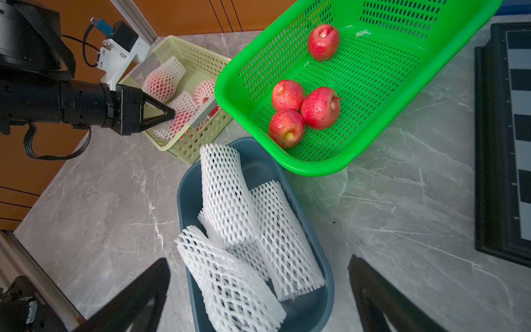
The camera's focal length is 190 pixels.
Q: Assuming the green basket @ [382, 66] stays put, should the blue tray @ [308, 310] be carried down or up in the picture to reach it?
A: up
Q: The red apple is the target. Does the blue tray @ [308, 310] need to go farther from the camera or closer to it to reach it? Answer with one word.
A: farther
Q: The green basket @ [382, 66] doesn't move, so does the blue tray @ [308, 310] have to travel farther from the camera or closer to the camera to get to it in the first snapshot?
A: farther
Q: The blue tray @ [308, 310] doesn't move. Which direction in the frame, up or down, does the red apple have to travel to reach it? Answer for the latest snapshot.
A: down
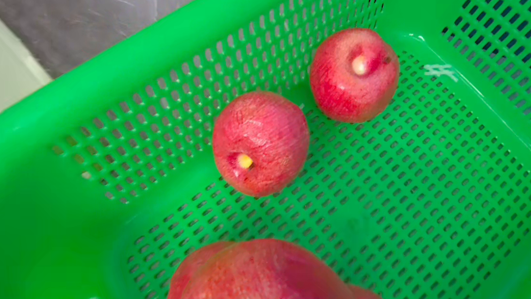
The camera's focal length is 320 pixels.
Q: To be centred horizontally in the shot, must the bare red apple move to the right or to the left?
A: left
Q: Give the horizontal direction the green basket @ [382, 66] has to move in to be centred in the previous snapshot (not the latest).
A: left
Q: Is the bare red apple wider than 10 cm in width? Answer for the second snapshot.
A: nope
